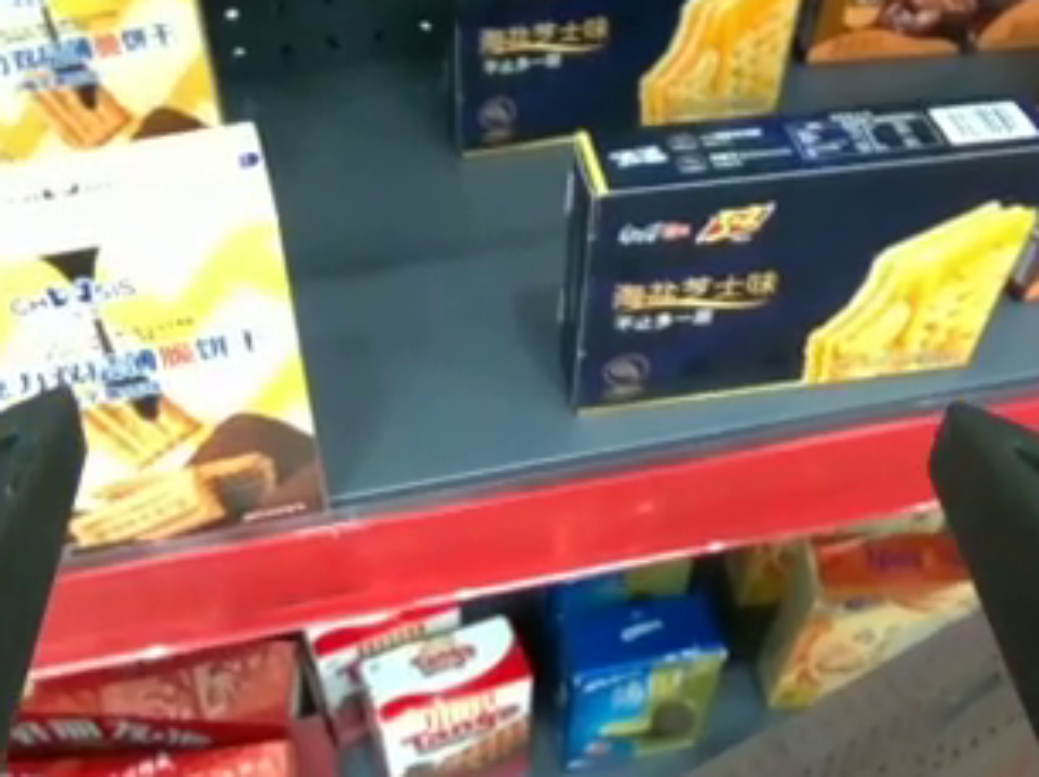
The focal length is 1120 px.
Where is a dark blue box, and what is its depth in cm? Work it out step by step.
Pixel: (799, 245)
Edge pixels: (569, 272), (1036, 229)
Size in the image = √((1036 − 569)² + (272 − 229)²) = 469 px
True size ≈ 16.3 cm
Distance = focal length × true size / size in the image = 1120 × 16.3 / 469 = 38.9 cm
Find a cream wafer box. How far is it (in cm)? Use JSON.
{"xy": [76, 273], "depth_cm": 29.1}
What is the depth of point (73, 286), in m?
0.29
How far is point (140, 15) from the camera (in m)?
0.41
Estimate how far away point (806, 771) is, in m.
0.40
